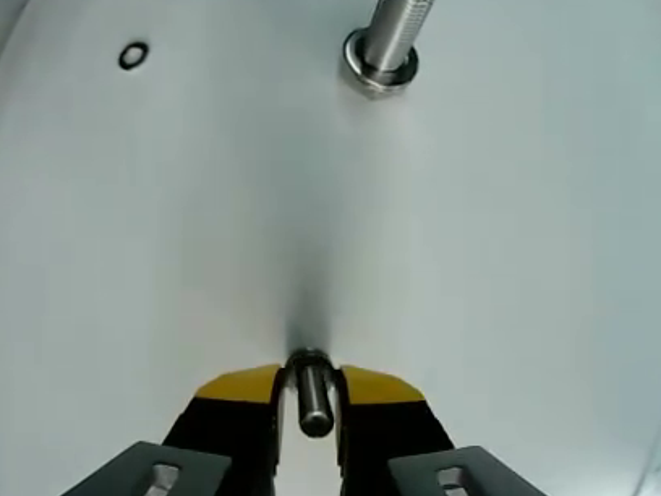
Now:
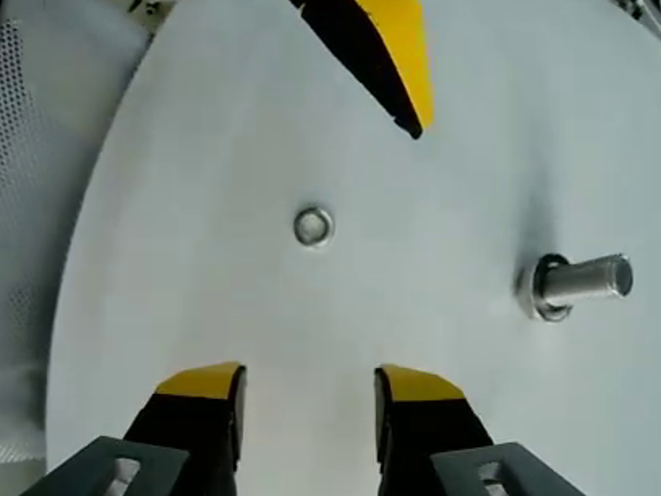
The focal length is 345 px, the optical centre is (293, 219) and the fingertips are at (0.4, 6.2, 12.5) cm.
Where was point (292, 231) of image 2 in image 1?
[118, 62]
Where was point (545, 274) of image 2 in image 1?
[365, 41]
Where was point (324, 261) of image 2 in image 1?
[143, 78]
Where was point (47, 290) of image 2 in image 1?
out of view
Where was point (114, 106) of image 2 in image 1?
[5, 37]
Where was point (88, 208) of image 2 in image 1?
out of view
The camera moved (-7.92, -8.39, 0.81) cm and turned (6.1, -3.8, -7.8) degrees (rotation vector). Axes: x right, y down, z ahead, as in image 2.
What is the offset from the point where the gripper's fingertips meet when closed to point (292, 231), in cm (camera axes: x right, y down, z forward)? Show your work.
In image 1: (118, 62)
Lens distortion: too large to triangulate
Depth ≈ 16.8 cm
Right of the camera = (x − centre x) × depth ÷ focal length = (292 − 293) × 16.8 ÷ 345 = 0.0 cm
Down from the camera = (y − centre y) × depth ÷ focal length = (231 − 219) × 16.8 ÷ 345 = 0.6 cm
From the fingertips = (right, down, depth) − fingertips = (0.0, 0.6, 16.8) − (0.4, 6.2, 12.5) = (-0.4, -5.6, 4.3) cm
Between the fingers? no
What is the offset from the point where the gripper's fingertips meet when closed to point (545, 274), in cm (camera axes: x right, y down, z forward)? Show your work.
In image 1: (365, 41)
Lens distortion: too large to triangulate
Depth ≈ 13.9 cm
Right of the camera ≈ 12.7 cm
Down from the camera ≈ 2.8 cm
From the fingertips = (right, down, depth) − fingertips = (12.7, 2.8, 13.9) − (0.4, 6.2, 12.5) = (12.3, -3.4, 1.4) cm
Between the fingers? no
